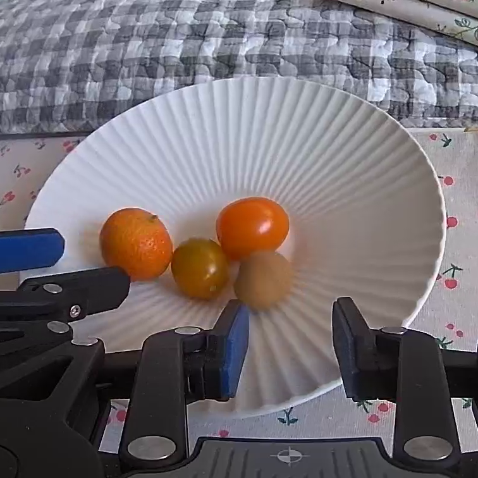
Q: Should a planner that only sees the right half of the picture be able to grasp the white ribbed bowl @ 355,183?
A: Yes.
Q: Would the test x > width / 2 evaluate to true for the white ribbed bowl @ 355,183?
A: Yes.
